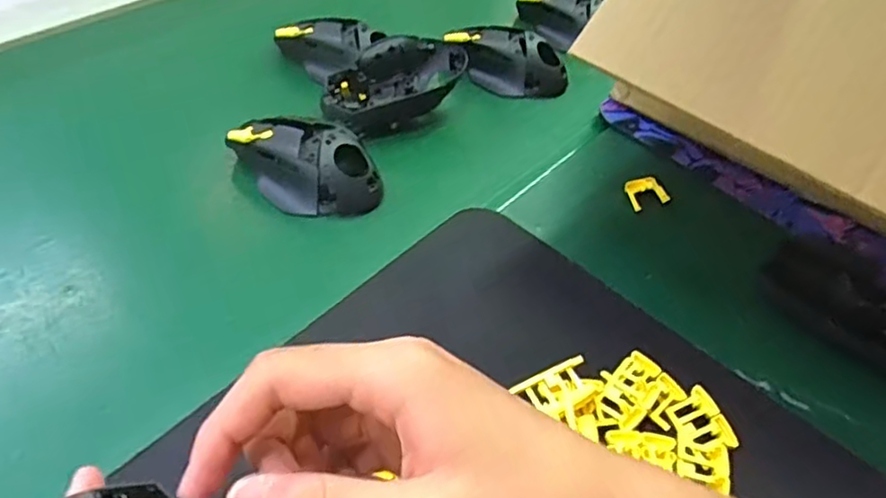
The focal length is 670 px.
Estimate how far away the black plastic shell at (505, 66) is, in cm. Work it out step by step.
Endpoints: (443, 36), (567, 87)
Real size ≈ 11.4 cm
Size in the image = √((567 − 443)² + (87 − 36)²) = 134 px
Depth = focal length × real size / size in the image = 670 × 11.4 / 134 = 57.0 cm
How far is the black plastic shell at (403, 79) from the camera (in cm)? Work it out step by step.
Endpoints: (325, 118), (462, 47)
Real size ≈ 12.2 cm
Size in the image = √((462 − 325)² + (118 − 47)²) = 154 px
Depth = focal length × real size / size in the image = 670 × 12.2 / 154 = 53.1 cm
